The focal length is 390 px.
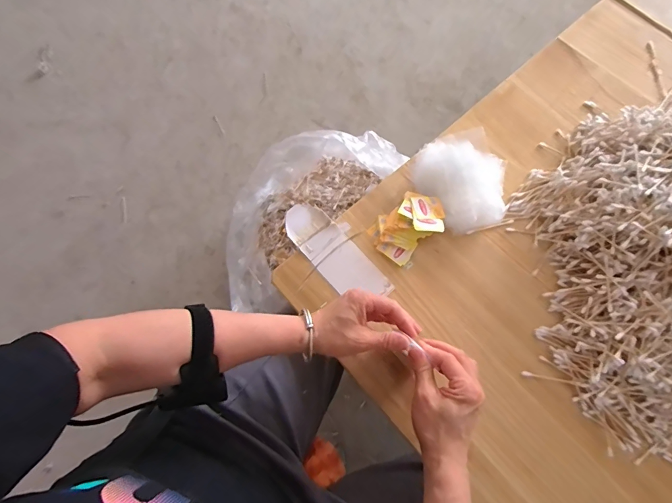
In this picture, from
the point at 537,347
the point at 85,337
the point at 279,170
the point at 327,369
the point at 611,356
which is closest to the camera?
the point at 85,337

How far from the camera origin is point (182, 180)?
116.8cm

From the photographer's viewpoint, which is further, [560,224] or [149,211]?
[149,211]

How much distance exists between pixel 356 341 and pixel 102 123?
51.61 inches

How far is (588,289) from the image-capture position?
1.565ft

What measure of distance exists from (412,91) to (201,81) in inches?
28.21

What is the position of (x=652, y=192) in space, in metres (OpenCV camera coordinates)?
(0.373, -0.070, 0.461)

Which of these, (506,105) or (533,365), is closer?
(533,365)

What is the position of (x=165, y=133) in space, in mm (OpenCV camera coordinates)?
(-573, -396, 1310)

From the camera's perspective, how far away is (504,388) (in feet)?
1.57

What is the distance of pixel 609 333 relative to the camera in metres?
0.46

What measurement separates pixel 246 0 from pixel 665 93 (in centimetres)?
130.7

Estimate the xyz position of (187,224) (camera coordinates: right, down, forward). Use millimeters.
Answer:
(-433, -80, 1138)

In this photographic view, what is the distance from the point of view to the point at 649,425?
444mm

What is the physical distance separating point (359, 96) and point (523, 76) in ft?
2.13

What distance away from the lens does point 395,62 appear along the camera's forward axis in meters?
1.25

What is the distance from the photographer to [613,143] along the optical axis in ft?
1.72

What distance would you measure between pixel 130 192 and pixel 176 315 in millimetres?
974

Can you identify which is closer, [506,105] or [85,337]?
[85,337]

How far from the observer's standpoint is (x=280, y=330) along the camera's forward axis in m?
0.40

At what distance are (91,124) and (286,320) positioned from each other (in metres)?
1.27

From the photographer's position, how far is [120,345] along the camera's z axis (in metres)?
0.34

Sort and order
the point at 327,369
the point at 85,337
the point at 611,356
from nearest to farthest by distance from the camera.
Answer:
the point at 85,337 < the point at 611,356 < the point at 327,369
